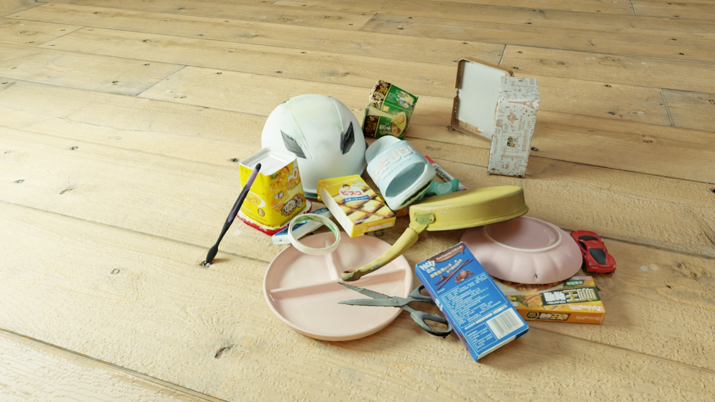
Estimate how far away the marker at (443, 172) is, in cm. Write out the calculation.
Edge pixels: (424, 156), (465, 189)
Real size parallel to the image plane ~ 10.9 cm
Size in pixels = sqrt((465 - 424)**2 + (189 - 156)**2) = 53 px
Focal length ~ 510 px
Distance = focal length * real size / size in pixels = 510 * 10.9 / 53 = 104.9 cm
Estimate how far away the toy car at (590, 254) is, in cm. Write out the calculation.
Edge pixels: (585, 230), (603, 273)
Real size parallel to the image plane ~ 7.8 cm
Size in pixels = sqrt((603 - 585)**2 + (273 - 230)**2) = 47 px
Distance = focal length * real size / size in pixels = 510 * 7.8 / 47 = 84.6 cm
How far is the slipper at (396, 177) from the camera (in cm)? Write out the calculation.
Edge pixels: (380, 137), (418, 199)
Real size parallel to the image plane ~ 13.3 cm
Size in pixels = sqrt((418 - 380)**2 + (199 - 137)**2) = 73 px
Distance = focal length * real size / size in pixels = 510 * 13.3 / 73 = 92.9 cm
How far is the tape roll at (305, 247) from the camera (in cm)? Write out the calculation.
Edge pixels: (287, 234), (340, 234)
Real size parallel to the image plane ~ 8.7 cm
Size in pixels = 340 - 287 = 53 px
Distance = focal length * real size / size in pixels = 510 * 8.7 / 53 = 83.7 cm
